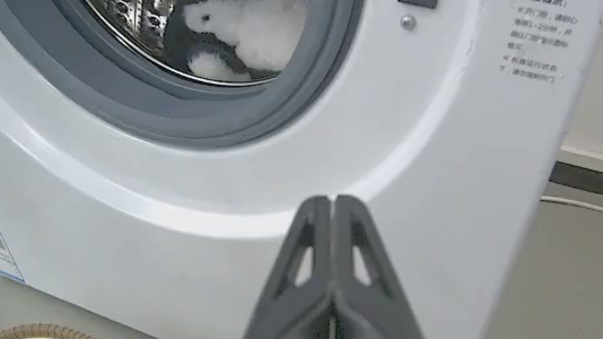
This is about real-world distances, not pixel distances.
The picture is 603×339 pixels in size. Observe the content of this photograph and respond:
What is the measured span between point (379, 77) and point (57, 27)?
30.7cm

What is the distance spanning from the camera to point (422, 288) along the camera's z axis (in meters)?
0.413

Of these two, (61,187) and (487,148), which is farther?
(61,187)

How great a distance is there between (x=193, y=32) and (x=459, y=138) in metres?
0.359

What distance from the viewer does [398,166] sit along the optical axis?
365 mm

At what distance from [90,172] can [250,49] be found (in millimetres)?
199

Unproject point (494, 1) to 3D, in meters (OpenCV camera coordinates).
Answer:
(0.097, -0.085, 0.278)

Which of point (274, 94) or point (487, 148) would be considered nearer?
point (487, 148)

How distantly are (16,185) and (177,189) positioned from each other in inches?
7.74

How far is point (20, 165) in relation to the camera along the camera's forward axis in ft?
1.784

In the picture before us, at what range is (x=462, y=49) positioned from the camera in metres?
0.306

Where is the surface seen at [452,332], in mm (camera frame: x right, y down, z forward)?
(119, 129, 431)

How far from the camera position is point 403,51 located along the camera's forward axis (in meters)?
0.334

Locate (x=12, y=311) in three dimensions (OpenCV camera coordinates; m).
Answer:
(-0.368, 0.181, 0.709)

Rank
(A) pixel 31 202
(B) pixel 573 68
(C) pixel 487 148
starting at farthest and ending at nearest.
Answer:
(A) pixel 31 202
(C) pixel 487 148
(B) pixel 573 68

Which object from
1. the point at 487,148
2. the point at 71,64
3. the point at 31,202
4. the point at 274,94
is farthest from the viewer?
the point at 31,202

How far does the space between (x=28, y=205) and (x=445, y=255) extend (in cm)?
43.2

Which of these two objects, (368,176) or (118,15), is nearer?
(368,176)

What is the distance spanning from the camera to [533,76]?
0.954 ft

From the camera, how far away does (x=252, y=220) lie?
0.470 m

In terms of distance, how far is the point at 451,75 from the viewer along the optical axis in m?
0.319

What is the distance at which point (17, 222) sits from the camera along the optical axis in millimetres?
611

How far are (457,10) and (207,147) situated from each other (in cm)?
23.2
